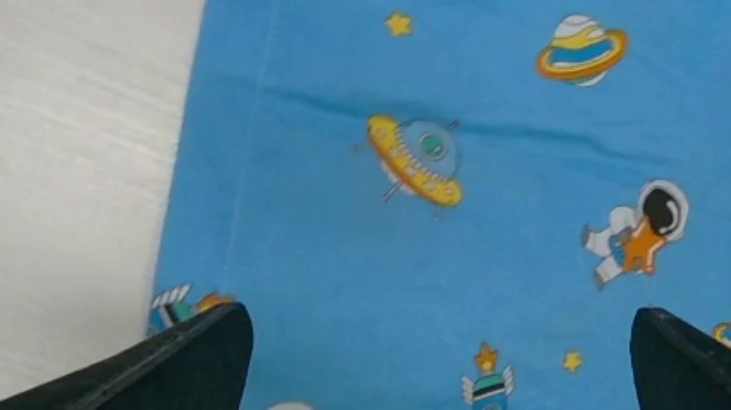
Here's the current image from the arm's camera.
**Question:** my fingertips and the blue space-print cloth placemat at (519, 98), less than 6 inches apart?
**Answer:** No

